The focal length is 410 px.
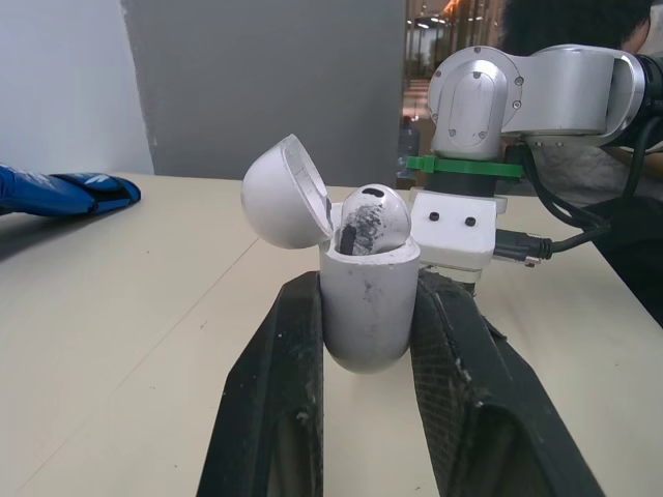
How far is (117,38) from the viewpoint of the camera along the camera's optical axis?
767 mm

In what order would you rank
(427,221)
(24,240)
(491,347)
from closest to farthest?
1. (491,347)
2. (427,221)
3. (24,240)

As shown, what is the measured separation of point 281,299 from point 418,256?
2.7cm

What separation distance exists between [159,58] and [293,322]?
902 mm

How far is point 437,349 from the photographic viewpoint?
69 mm

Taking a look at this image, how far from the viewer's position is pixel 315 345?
68 millimetres

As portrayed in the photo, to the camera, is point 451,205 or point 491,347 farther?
point 451,205

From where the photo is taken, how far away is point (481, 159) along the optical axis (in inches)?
9.19

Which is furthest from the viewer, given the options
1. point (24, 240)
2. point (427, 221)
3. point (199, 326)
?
point (24, 240)

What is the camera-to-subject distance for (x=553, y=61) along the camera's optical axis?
21.5 cm

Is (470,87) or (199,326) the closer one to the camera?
(470,87)

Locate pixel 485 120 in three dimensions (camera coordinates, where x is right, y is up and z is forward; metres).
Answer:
(0.086, 0.071, 0.227)

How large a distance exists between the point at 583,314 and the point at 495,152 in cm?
17.7

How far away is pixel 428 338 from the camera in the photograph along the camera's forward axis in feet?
0.242

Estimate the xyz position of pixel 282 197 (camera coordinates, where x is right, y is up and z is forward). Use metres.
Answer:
(-0.010, 0.010, 0.080)

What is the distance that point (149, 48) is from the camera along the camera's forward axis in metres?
0.806

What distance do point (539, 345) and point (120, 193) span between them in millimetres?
553

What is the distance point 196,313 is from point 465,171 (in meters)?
0.235

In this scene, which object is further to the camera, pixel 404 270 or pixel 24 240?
pixel 24 240

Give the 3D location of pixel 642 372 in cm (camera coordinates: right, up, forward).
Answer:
(20.3, -8.2, 26.2)

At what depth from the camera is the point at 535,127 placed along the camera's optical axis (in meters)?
0.221

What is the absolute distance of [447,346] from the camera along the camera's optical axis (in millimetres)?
66

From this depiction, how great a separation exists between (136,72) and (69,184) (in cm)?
41.6
